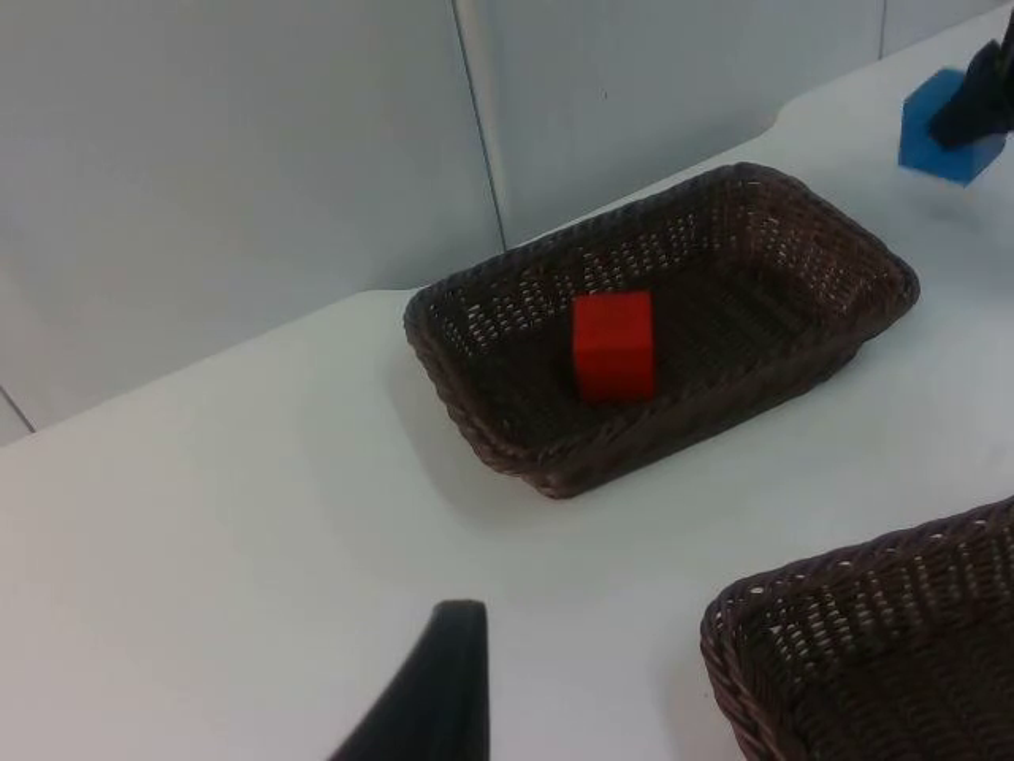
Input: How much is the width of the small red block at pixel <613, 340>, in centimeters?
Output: 4.8 centimeters.
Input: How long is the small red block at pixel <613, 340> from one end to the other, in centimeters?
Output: 6.8 centimeters.
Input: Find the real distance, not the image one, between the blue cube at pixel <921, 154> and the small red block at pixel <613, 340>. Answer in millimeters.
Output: 239 millimeters.
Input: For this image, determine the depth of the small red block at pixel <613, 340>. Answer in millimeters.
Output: 598 millimeters.
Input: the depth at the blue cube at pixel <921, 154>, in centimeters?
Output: 63.5 centimeters.
